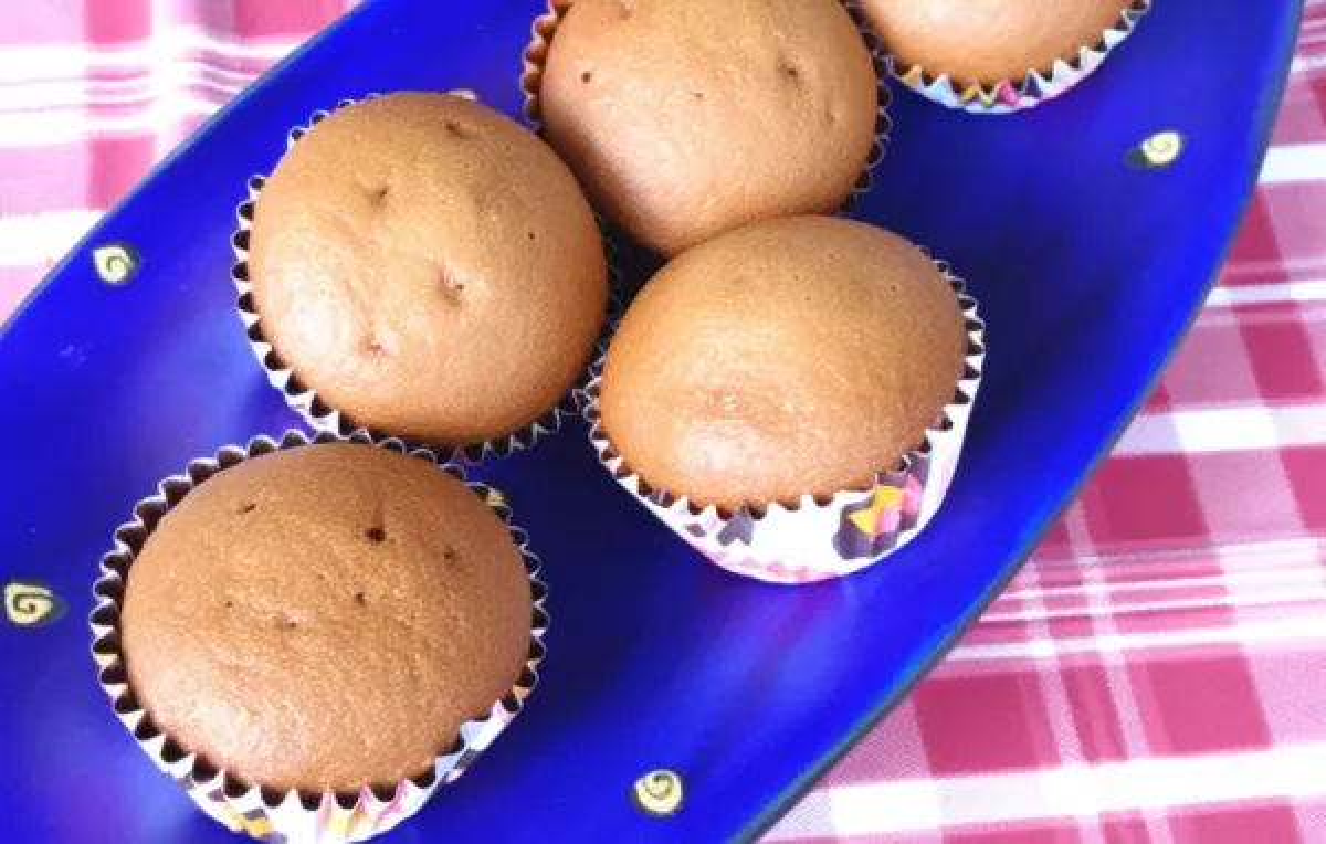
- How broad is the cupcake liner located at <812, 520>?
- About 2.1 inches, judging by the image.
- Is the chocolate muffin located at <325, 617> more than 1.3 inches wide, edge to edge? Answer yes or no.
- yes
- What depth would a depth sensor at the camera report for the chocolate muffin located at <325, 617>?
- I'd estimate 14.0 inches.
